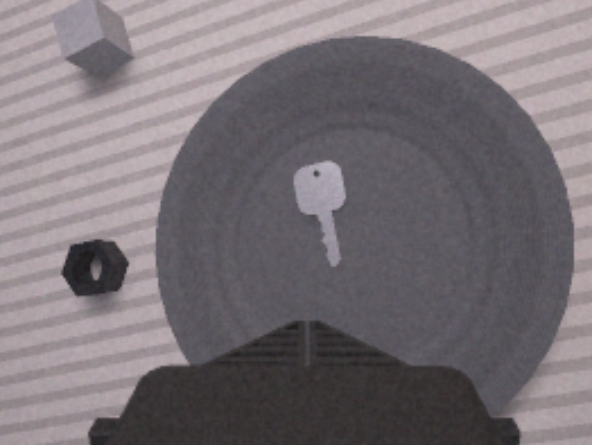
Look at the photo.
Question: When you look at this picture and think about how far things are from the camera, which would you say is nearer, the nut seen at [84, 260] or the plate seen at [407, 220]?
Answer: The plate

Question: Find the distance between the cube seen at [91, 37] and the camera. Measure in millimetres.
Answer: 302mm

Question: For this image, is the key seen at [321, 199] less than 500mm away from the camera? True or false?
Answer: True

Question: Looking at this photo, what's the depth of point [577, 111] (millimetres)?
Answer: 248mm

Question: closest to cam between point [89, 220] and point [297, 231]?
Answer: Point [297, 231]

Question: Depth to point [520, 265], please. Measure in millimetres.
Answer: 239mm

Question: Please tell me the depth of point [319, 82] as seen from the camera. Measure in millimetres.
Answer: 276mm

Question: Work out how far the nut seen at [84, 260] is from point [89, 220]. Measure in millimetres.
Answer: 28mm

